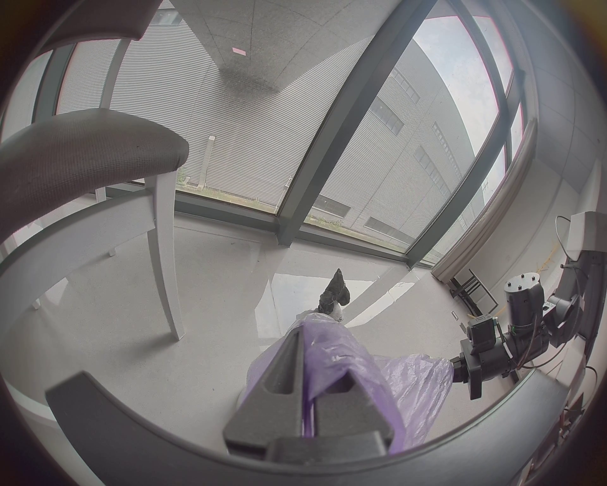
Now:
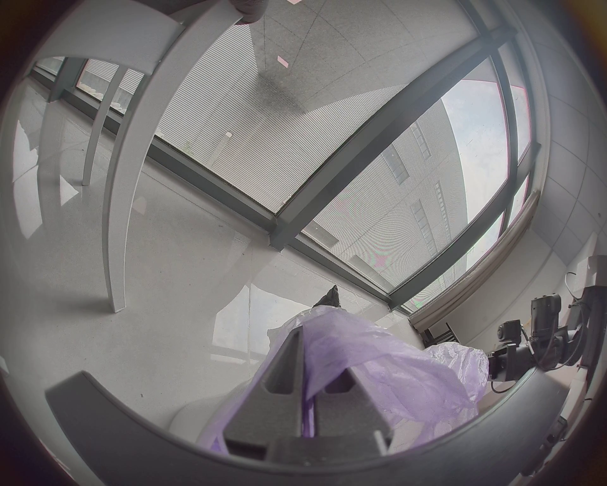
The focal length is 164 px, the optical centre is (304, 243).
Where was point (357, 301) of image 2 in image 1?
[373, 269]
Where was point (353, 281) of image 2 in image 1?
[365, 251]
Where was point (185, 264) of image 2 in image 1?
[216, 286]
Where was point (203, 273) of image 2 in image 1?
[232, 288]
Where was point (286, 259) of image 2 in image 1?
[297, 251]
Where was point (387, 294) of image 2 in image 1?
[403, 254]
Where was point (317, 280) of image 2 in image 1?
[329, 261]
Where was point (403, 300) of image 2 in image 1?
[422, 255]
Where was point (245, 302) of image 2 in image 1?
[270, 300]
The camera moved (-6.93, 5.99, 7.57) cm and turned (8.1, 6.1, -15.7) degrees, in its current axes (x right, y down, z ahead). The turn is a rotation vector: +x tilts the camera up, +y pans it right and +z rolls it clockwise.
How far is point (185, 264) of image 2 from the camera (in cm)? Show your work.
Match in image 1: (216, 286)
Lens distortion: too large to triangulate
Depth ≈ 35.4 cm
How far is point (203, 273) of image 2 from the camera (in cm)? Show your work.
Match in image 1: (232, 288)
Lens distortion: too large to triangulate
Depth ≈ 38.1 cm
